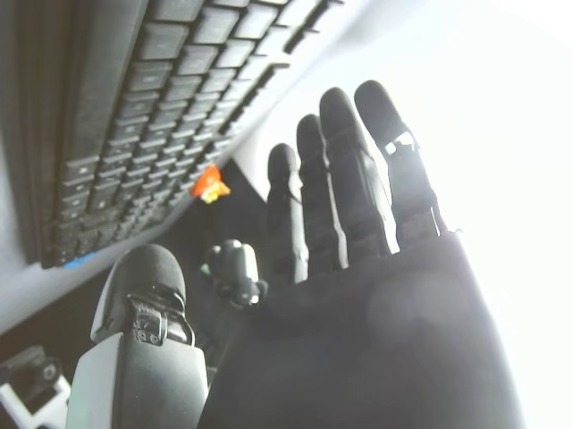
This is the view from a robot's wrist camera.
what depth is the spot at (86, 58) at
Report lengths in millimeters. 98 mm
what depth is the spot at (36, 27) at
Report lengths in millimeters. 85 mm
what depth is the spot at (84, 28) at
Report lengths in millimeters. 89 mm
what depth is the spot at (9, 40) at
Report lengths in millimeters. 93 mm
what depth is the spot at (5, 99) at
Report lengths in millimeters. 113 mm
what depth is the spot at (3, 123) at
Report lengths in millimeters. 123 mm
